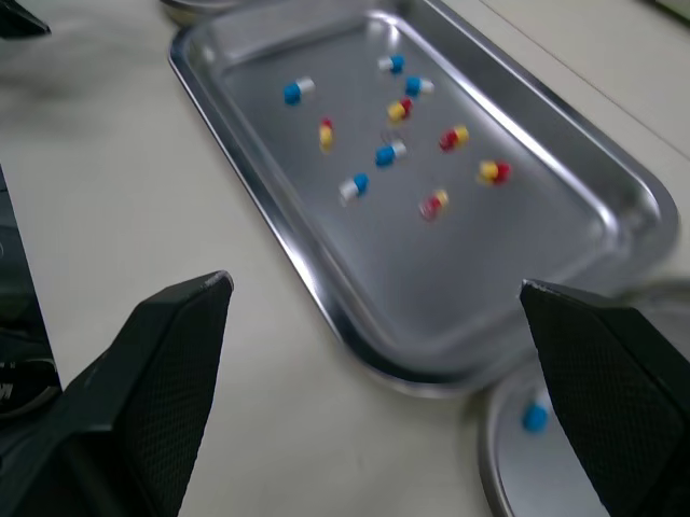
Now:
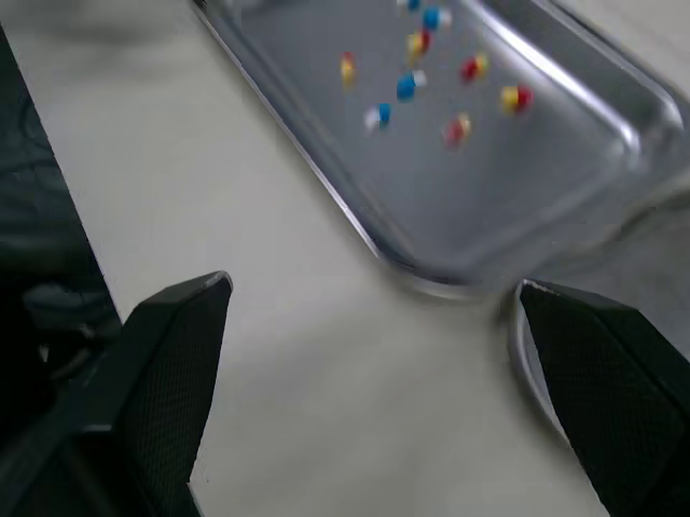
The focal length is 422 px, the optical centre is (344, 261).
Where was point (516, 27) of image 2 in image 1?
[497, 100]
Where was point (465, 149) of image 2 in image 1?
[442, 223]
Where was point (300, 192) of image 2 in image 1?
[267, 264]
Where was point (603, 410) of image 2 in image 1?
on the gripper
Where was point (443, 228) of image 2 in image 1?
[416, 310]
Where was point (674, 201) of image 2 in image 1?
[653, 292]
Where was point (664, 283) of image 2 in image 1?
hidden
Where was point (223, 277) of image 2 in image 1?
on the gripper
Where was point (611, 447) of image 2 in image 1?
on the gripper
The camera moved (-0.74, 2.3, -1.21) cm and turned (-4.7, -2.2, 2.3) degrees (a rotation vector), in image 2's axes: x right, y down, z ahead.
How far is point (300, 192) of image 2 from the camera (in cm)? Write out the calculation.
Match in image 1: (267, 264)
Lens distortion: small
Corrected for the turn = (267, 264) rotated by (4.7, 2.2, -2.3) degrees = (283, 232)
Parallax in y = 232 - 192 = 40 px
Pixels from centre = 232 - 261 = -29 px
Depth = (focal length · move down - pixels from centre · move ahead) / parallax = (422 · 2.3 - (-29) · (-1.21)) / 40 = (970.6 - 35.09) / 40 = 935.51 / 40 = 23.4 cm
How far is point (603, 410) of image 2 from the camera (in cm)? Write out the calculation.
Match in image 1: it moves with the camera, so can't triangulate
Depth by eye ≈ 7.1 cm
